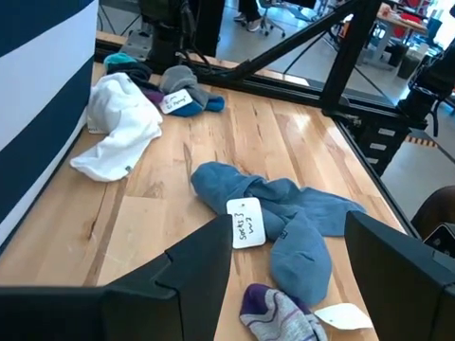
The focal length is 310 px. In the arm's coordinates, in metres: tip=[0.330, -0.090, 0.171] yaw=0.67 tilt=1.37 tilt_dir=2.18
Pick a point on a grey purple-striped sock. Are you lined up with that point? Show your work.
Grey purple-striped sock: pixel (280, 320)
Going straight down, the gripper lands: below the image
Offset right in the image ≈ 0.040 m
Offset up in the image ≈ 0.055 m
Image right, in the arm's axes = (cos(yaw), sin(yaw)) = (cos(0.67), sin(0.67)) = (0.784, 0.621)
Image up, in the arm's axes = (-sin(yaw), cos(yaw)) = (-0.621, 0.784)
Move = offset right · image right + offset up · image up = 0.040 · (0.784, 0.621) + 0.055 · (-0.621, 0.784) = (-0.003, 0.068) m
Goal = tip + move = (0.330, -0.090) + (-0.003, 0.068) = (0.327, -0.022) m
Distance to move = √((-0.003)² + 0.068²) = 0.068 m
Lined up (within 0.02 m)? 0.068 ≥ 0.02, so no
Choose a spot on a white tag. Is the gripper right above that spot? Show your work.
White tag: pixel (248, 236)
Going straight down, the gripper lands: below the image
Offset right in the image ≈ 0.013 m
Offset up in the image ≈ 0.150 m
Image right, in the arm's axes = (cos(yaw), sin(yaw)) = (cos(0.67), sin(0.67)) = (0.784, 0.621)
Image up, in the arm's axes = (-sin(yaw), cos(yaw)) = (-0.621, 0.784)
Move = offset right · image right + offset up · image up = 0.013 · (0.784, 0.621) + 0.150 · (-0.621, 0.784) = (-0.083, 0.126) m
Goal = tip + move = (0.330, -0.090) + (-0.083, 0.126) = (0.247, 0.036) m
Distance to move = √((-0.083)² + 0.126²) = 0.151 m
Lined up (within 0.02 m)? 0.151 ≥ 0.02, so no
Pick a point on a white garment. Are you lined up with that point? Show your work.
White garment: pixel (122, 113)
Going straight down, the gripper lands: below the image
Offset right in the image ≈ -0.166 m
Offset up in the image ≈ 0.280 m
Image right, in the arm's axes = (cos(yaw), sin(yaw)) = (cos(0.67), sin(0.67)) = (0.784, 0.621)
Image up, in the arm's axes = (-sin(yaw), cos(yaw)) = (-0.621, 0.784)
Move = offset right · image right + offset up · image up = -0.166 · (0.784, 0.621) + 0.280 · (-0.621, 0.784) = (-0.304, 0.116) m
Goal = tip + move = (0.330, -0.090) + (-0.304, 0.116) = (0.026, 0.026) m
Distance to move = √((-0.304)² + 0.116²) = 0.325 m
Lined up (within 0.02 m)? 0.325 ≥ 0.02, so no
